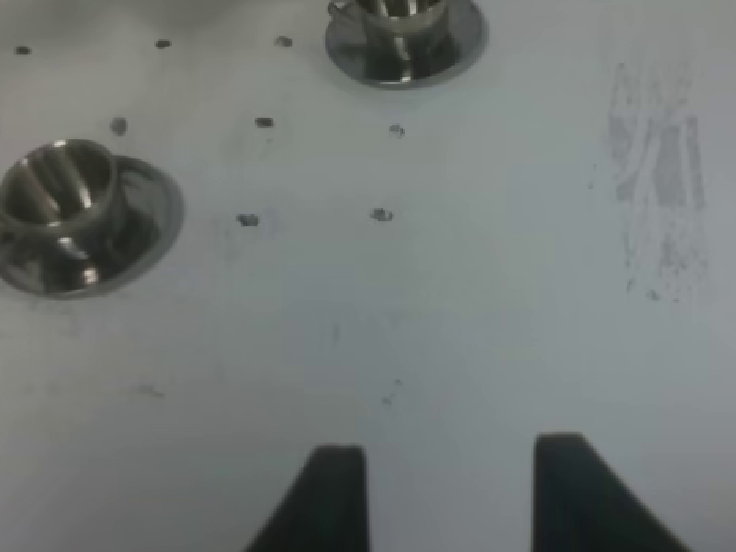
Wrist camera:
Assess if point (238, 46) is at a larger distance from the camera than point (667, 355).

Yes.

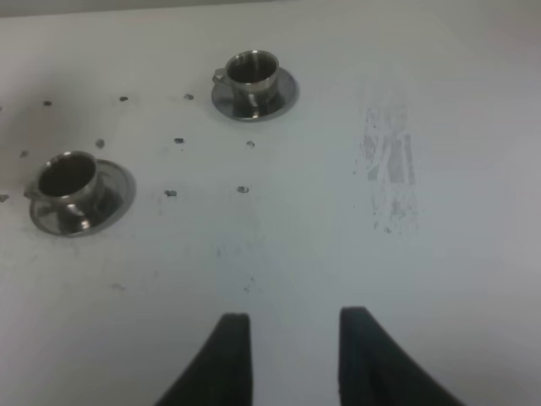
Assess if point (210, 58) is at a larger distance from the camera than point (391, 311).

Yes.

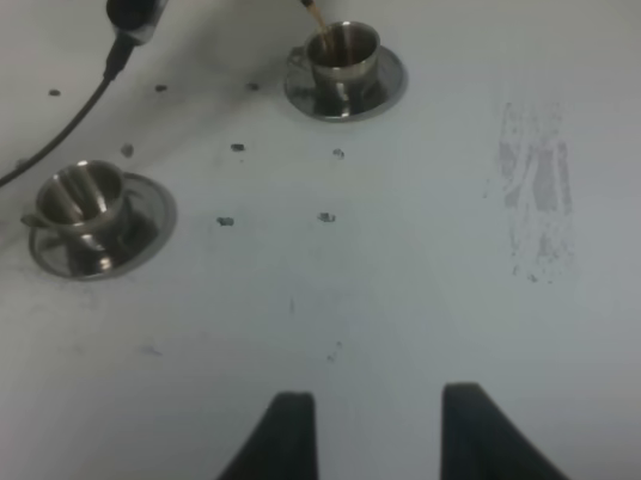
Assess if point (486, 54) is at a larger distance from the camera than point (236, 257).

Yes.

